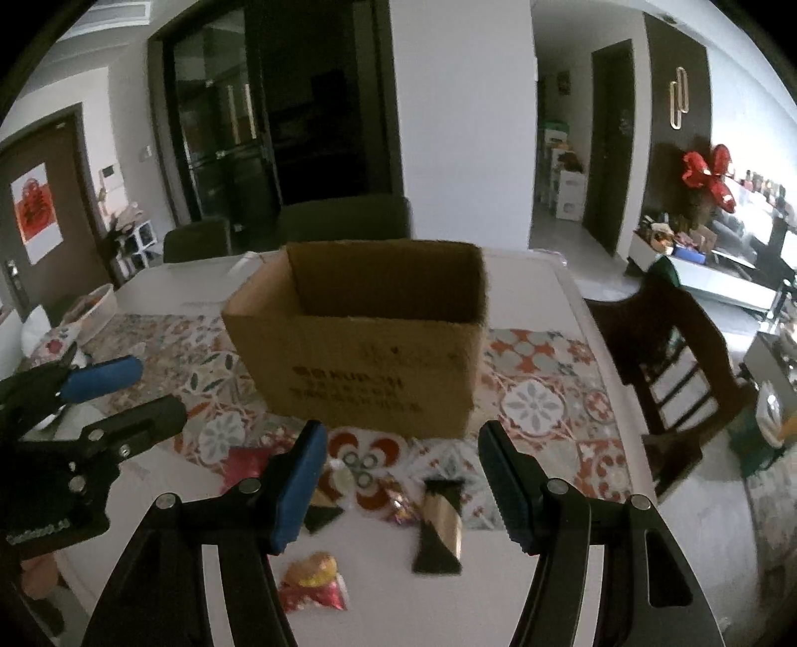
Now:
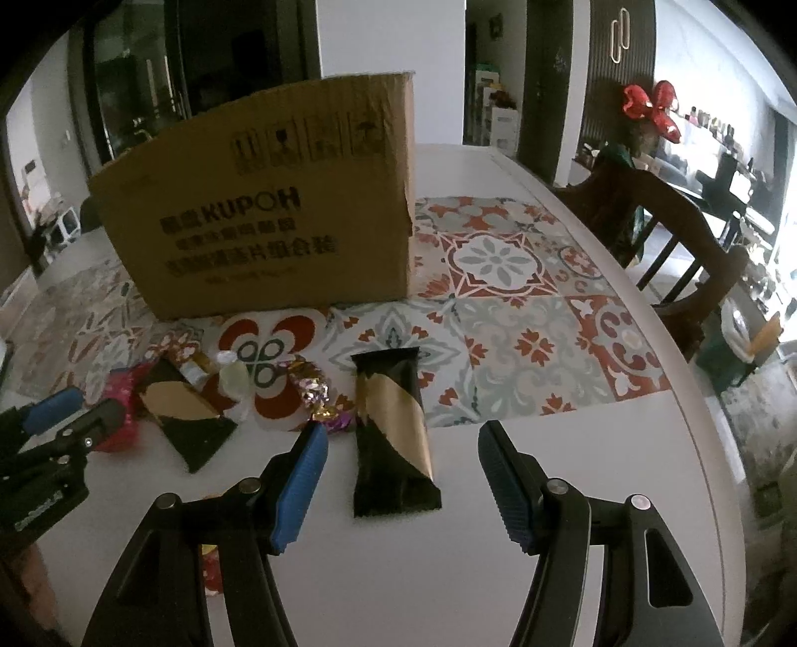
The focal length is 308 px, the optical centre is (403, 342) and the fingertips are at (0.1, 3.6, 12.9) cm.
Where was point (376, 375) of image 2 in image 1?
[437, 495]
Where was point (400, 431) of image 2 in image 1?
[446, 531]
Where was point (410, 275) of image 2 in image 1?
[468, 420]
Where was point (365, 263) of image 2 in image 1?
[439, 420]
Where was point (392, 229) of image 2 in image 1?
[461, 407]
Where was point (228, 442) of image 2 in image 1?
[337, 520]
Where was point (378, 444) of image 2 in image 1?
[432, 536]
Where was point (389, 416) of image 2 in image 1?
[441, 521]
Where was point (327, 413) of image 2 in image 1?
[405, 515]
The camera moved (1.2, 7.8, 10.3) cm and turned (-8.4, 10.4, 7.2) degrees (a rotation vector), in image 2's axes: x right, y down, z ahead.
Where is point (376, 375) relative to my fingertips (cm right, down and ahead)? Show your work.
In image 1: (437, 495)
Lens distortion: too large to triangulate
Estimated depth ≈ 16.5 cm
Right of the camera = (x - centre x) · depth / focal length = (376 - 403) · 16.5 / 308 = -1.4 cm
Down from the camera = (y - centre y) · depth / focal length = (375 - 342) · 16.5 / 308 = 1.8 cm
Offset = (right, down, depth) - fingertips = (-1.4, 1.8, 16.5) - (0.1, 3.6, 12.9) = (-1.5, -1.8, 3.6) cm
Would the fingertips close on that exact spot? no
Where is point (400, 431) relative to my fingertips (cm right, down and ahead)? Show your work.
In image 1: (446, 531)
Lens distortion: too large to triangulate
Estimated depth ≈ 14.3 cm
Right of the camera = (x - centre x) · depth / focal length = (400 - 403) · 14.3 / 308 = -0.1 cm
Down from the camera = (y - centre y) · depth / focal length = (431 - 342) · 14.3 / 308 = 4.1 cm
Offset = (right, down, depth) - fingertips = (-0.1, 4.1, 14.3) - (0.1, 3.6, 12.9) = (-0.2, 0.5, 1.4) cm
Would the fingertips close on that exact spot? maybe
